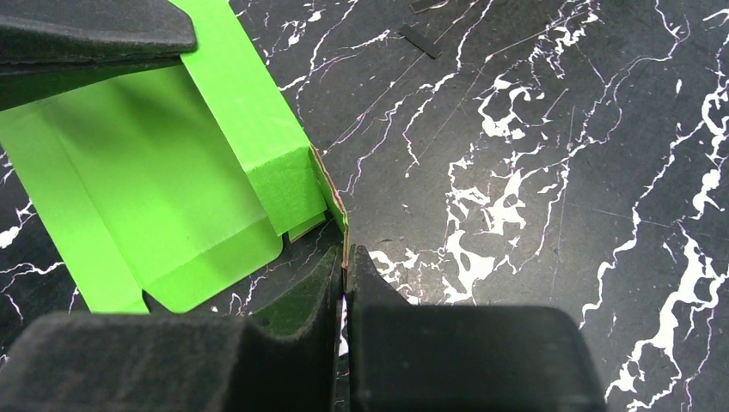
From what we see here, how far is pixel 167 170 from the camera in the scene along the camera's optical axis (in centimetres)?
20.3

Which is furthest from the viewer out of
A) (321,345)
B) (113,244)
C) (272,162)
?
(113,244)

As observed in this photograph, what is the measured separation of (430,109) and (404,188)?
0.170 feet

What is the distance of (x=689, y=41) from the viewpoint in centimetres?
23.3

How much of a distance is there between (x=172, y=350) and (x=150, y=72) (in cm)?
23.3

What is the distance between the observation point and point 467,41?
0.232 m

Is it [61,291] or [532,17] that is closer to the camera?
[61,291]

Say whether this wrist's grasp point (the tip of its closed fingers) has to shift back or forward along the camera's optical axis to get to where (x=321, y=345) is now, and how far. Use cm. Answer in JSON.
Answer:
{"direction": "back", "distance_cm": 6.1}

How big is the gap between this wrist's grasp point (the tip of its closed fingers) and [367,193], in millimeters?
61

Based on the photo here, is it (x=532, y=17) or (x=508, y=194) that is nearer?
(x=508, y=194)

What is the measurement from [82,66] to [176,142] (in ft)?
0.306

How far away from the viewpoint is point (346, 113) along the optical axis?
0.714ft

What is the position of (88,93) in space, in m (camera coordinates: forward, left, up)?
(0.204, 0.153, 0.064)

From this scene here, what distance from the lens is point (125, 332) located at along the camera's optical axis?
3.2cm

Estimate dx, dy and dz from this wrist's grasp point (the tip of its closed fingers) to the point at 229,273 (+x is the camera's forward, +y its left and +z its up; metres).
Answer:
(0.042, 0.062, -0.015)

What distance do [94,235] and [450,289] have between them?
0.183 m

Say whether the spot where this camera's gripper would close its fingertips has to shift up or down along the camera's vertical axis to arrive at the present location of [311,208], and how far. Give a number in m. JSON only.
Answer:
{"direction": "up", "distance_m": 0.018}

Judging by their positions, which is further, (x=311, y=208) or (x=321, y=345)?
(x=311, y=208)

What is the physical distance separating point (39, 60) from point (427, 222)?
0.545 feet

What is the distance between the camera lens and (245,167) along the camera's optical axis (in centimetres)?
12.0

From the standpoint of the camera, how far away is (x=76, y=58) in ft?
0.369

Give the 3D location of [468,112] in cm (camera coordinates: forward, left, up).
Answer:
(21.8, -6.1, 5.7)

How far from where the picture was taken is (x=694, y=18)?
0.238 m

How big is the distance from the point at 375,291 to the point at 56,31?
0.372 feet

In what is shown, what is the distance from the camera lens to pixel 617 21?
237 mm

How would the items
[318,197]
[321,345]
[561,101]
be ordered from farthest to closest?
[561,101] → [318,197] → [321,345]

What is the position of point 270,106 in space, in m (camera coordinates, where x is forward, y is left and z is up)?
(0.130, 0.033, 0.036)
